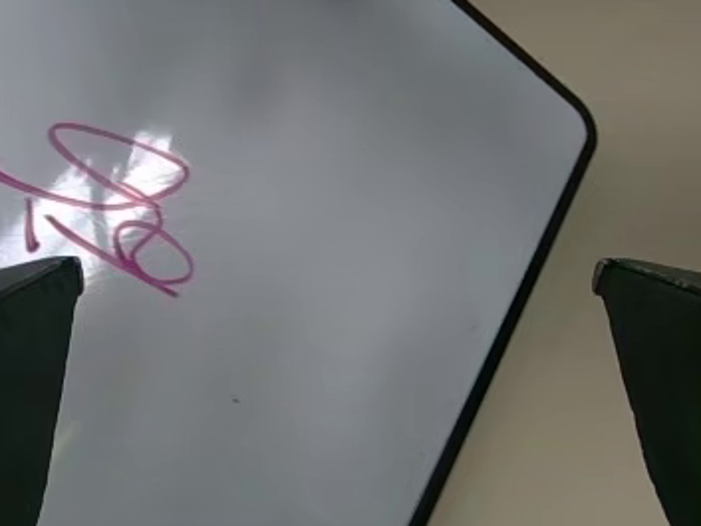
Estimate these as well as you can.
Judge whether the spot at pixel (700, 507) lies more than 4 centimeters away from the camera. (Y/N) Y
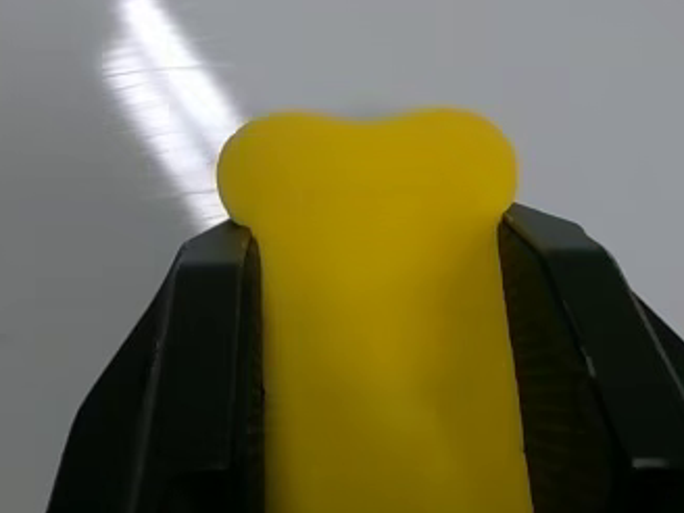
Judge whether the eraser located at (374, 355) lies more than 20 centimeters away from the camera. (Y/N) N
